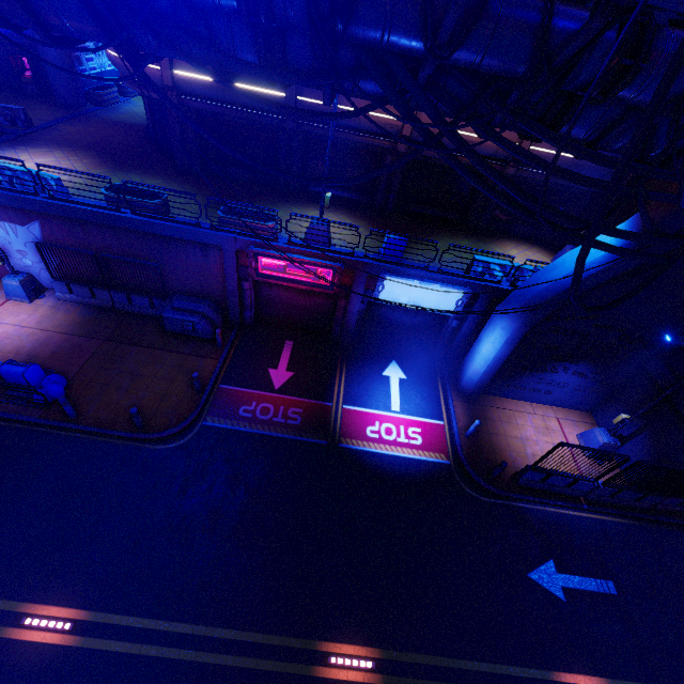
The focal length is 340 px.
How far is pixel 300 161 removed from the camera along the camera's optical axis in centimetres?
1675

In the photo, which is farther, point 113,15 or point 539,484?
point 539,484

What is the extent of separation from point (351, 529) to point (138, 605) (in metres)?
5.99

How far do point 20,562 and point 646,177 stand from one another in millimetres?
14454

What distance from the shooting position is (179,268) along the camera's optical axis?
14.6 metres

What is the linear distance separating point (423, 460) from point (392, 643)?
5608 mm

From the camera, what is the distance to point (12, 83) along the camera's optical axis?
864 inches

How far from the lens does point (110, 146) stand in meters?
18.0

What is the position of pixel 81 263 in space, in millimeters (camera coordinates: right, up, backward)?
(-11319, 3417, -14875)

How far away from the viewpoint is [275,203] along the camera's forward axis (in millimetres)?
16406

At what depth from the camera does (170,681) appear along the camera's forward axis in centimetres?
800

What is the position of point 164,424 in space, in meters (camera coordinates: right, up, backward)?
(-6.35, -2.96, -12.20)

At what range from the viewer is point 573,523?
12.3 m

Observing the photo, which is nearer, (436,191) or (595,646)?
(595,646)

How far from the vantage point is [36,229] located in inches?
547

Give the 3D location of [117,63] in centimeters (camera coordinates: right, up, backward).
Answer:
(-956, 1183, -1453)

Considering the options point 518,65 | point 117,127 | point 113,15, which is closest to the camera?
point 518,65

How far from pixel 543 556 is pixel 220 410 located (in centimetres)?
1232

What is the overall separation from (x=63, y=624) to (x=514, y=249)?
21.2 meters

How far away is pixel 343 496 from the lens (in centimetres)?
1165

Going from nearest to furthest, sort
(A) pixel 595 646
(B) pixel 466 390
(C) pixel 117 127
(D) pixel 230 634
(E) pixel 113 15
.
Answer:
(E) pixel 113 15 → (D) pixel 230 634 → (A) pixel 595 646 → (B) pixel 466 390 → (C) pixel 117 127

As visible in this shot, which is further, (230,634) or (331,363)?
(331,363)

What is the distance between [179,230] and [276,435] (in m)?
8.64
